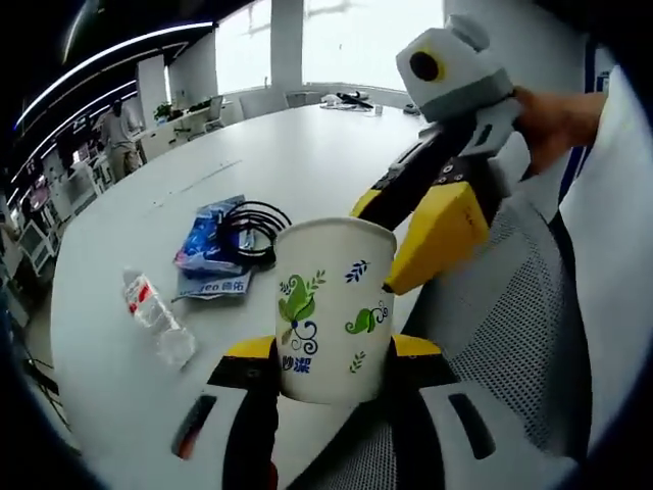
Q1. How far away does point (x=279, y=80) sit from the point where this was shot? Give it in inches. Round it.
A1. Around 96 inches

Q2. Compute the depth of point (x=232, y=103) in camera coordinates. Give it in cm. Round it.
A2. Around 266 centimeters

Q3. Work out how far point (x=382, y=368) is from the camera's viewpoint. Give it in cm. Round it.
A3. Around 9 centimeters

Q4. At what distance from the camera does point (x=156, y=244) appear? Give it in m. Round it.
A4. Around 0.31 meters

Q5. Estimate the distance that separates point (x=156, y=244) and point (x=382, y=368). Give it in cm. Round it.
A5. Around 43 centimeters

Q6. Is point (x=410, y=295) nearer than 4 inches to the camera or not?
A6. No

